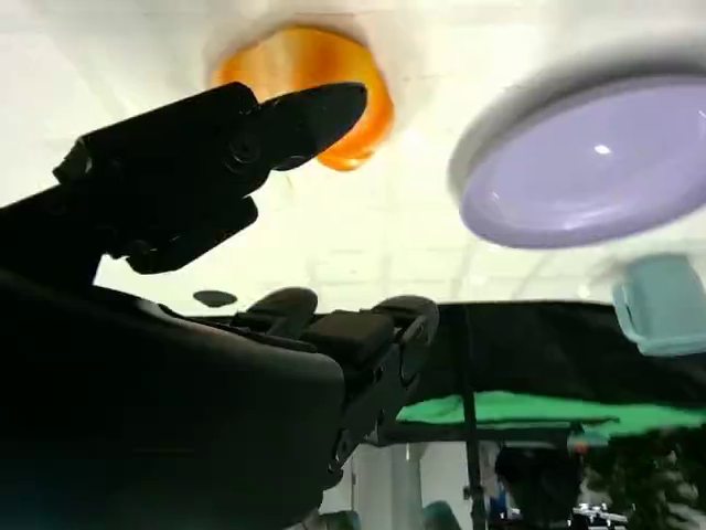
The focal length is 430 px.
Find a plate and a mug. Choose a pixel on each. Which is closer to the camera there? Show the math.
Plate: pixel (596, 167), depth ≈ 32.0 cm
Mug: pixel (661, 304), depth ≈ 45.5 cm
Comparison: 32.0 < 45.5
Answer: plate
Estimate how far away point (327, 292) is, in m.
0.560
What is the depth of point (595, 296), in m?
0.588
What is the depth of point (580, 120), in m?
0.271
